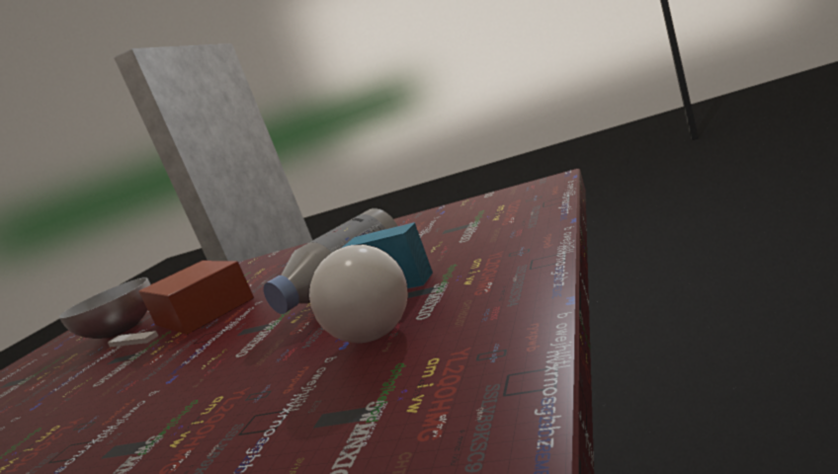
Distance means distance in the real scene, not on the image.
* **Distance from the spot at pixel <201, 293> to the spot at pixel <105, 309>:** 137 mm
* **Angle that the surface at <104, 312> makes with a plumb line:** 6 deg
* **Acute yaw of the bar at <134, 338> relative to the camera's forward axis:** 57 deg
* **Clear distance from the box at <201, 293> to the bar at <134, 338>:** 12 mm
